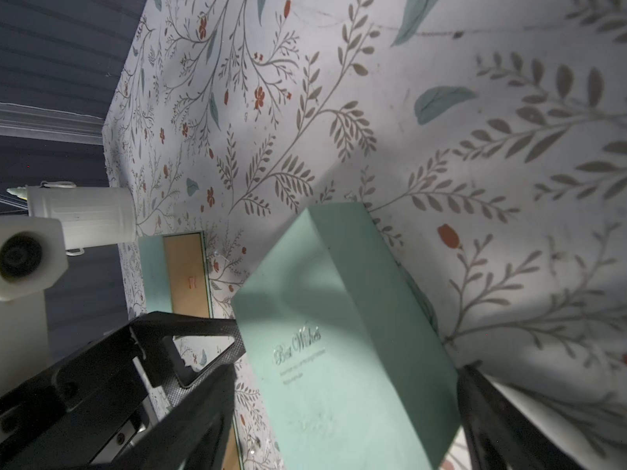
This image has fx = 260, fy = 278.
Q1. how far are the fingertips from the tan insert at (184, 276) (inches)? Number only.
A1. 8.6

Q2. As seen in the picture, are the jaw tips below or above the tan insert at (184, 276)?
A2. below

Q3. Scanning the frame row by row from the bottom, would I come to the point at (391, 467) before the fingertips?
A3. yes

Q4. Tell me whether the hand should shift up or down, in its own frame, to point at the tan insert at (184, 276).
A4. down

